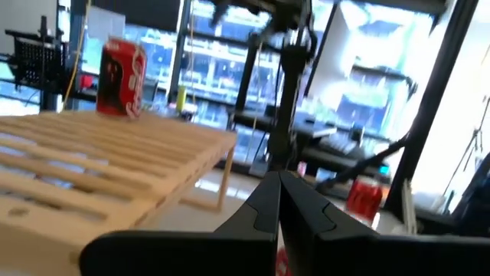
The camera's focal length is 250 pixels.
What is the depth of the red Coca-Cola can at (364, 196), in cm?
52.3
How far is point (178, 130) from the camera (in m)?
0.398
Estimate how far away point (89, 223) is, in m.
0.137
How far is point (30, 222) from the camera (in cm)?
12.6
